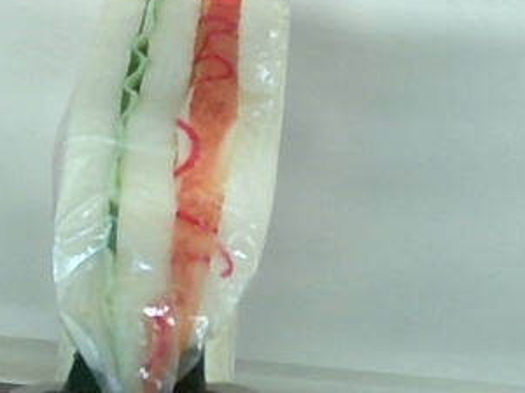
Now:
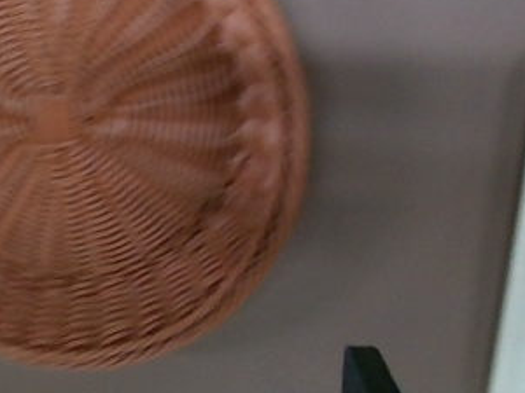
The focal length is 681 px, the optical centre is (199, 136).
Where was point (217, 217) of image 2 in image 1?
out of view
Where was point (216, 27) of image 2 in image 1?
out of view
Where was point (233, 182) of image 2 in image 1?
out of view
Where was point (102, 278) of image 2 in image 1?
out of view
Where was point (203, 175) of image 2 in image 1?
out of view
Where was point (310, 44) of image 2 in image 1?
out of view
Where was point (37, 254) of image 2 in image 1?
out of view
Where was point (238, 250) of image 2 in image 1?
out of view
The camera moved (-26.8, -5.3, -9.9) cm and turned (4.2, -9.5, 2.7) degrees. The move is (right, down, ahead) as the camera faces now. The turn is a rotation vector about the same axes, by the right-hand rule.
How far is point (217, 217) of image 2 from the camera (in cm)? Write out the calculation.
Same point in image 1: out of view, so can't triangulate
Estimated depth ≈ 40.1 cm
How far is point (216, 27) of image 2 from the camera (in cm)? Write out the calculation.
Same point in image 1: out of view, so can't triangulate
Estimated depth ≈ 37.7 cm
